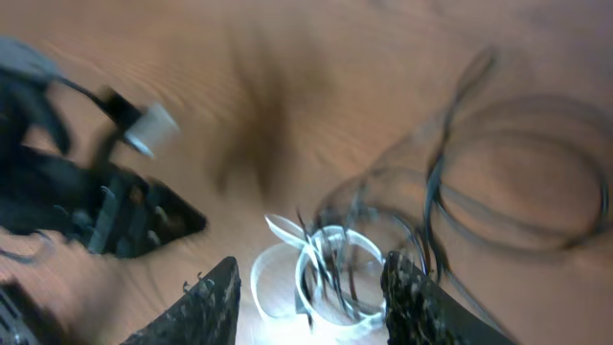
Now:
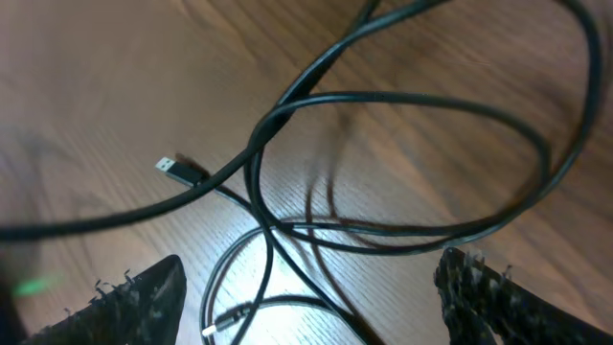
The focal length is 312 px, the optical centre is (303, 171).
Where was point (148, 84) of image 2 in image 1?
[200, 173]
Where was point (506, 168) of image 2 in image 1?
[414, 171]
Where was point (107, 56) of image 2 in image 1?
[171, 162]
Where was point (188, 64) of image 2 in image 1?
[226, 156]
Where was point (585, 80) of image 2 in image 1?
[437, 122]
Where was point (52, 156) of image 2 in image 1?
hidden
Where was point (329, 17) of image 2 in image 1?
[306, 117]
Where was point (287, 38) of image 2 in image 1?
[284, 131]
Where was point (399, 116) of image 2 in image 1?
[354, 158]
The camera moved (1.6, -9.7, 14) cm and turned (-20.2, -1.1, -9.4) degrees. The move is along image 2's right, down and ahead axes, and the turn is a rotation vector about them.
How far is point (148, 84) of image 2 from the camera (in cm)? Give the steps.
Same point in image 1: (200, 173)
Lens distortion: small
Without the rotation = (200, 173) rotated by (20.2, 1.1, 9.4) degrees = (210, 41)
Parallax in x = 210 - 148 = 62 px
Pixels from centre = 210 - 303 = -93 px
Depth = (focal length * move right - pixels from centre * move ahead) / parallax = (312 * 1.6 - (-93) * 14) / 62 = (499.2 - (-1302)) / 62 = 1801.2 / 62 = 29.1 cm
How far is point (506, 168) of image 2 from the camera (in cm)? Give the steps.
Same point in image 1: (414, 171)
Lens distortion: small
Without the rotation = (414, 171) rotated by (20.2, 1.1, 9.4) degrees = (435, 77)
Parallax in y = 77 - 168 = -91 px
Pixels from centre = 77 - 171 = -94 px
Depth = (focal length * move down - pixels from centre * move ahead) / parallax = (312 * (-9.7) - (-94) * 14) / (-91) = (-3026.4 - (-1316)) / (-91) = -1710.4 / (-91) = 18.8 cm
